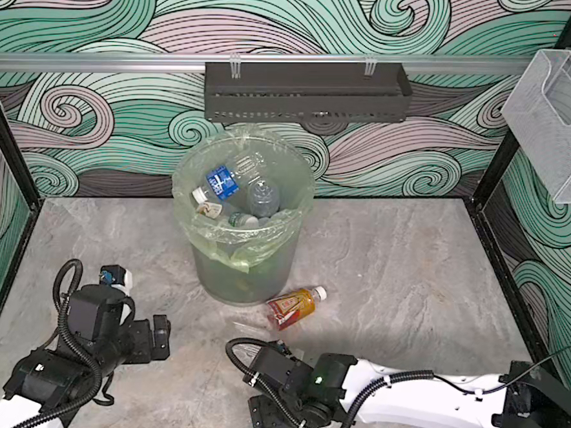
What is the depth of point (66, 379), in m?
0.517
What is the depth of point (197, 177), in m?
0.971
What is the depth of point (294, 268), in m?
1.088
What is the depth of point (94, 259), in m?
1.109
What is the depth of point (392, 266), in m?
1.097
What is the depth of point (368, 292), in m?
1.054
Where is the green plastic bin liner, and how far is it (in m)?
(289, 163), 0.944 m
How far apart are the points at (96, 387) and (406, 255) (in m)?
0.836
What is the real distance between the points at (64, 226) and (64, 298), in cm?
65.6
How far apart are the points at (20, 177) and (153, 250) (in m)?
0.395
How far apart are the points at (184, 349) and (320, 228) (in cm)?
45.4
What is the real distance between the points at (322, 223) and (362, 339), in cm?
32.3
